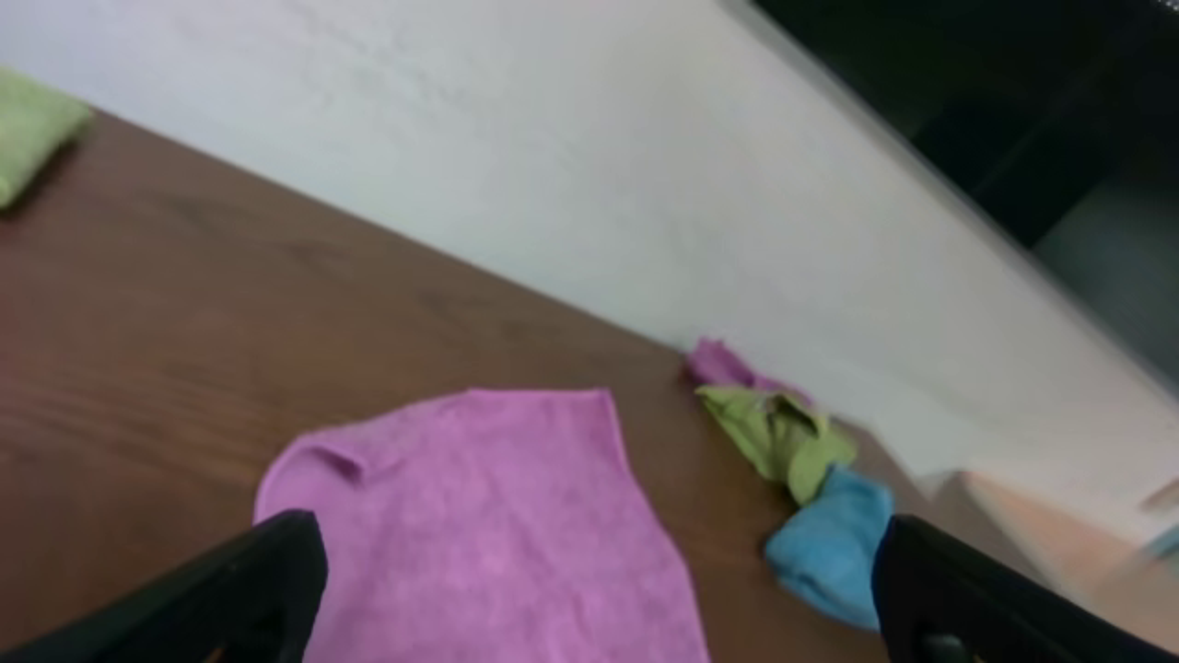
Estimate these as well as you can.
est. length of the green cloth at <793, 444>: 14 centimetres
the green cloth at <793, 444> width across: 9 centimetres
